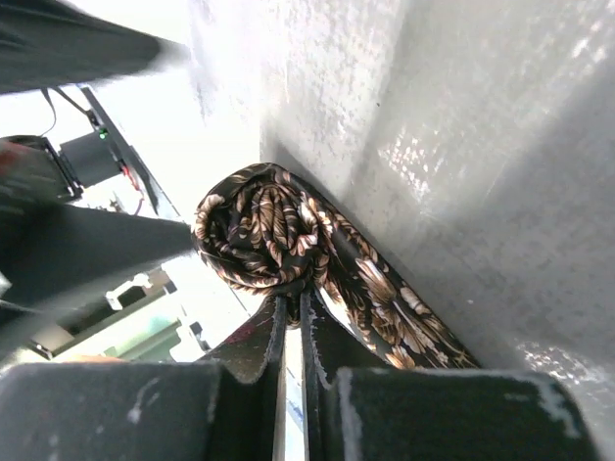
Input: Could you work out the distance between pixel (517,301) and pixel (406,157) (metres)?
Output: About 0.039 m.
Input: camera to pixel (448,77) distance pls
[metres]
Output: About 0.069 m.
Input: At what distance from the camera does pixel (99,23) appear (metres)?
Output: About 0.115 m.
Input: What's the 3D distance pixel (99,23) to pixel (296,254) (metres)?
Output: About 0.093 m.
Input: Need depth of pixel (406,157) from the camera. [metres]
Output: About 0.088 m.
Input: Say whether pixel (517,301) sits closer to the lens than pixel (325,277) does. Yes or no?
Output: Yes.
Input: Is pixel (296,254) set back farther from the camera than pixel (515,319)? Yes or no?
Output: Yes.
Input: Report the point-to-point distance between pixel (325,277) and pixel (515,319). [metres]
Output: About 0.063 m.
